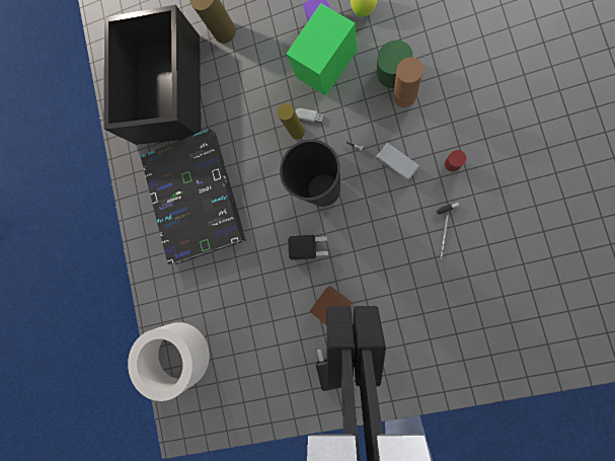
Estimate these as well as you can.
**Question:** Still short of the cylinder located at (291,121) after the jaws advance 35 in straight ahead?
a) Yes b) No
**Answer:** b)

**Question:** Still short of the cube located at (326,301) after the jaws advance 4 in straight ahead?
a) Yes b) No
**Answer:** a)

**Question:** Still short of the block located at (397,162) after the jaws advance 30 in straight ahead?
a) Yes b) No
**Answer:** b)

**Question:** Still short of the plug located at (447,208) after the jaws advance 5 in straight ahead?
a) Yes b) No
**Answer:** a)

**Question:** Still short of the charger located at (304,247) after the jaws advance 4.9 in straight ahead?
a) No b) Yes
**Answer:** b)

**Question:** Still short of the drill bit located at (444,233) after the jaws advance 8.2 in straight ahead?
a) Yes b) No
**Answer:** a)

